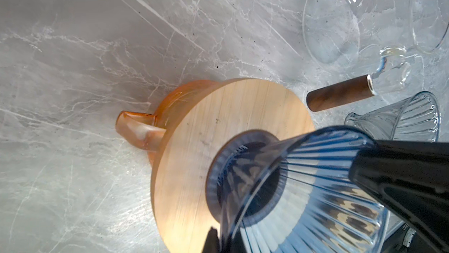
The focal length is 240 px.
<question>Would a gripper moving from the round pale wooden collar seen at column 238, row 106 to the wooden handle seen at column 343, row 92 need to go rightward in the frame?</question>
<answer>yes</answer>
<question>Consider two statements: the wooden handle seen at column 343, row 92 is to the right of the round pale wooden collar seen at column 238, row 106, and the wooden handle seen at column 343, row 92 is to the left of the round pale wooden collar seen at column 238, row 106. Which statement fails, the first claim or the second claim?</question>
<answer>the second claim</answer>
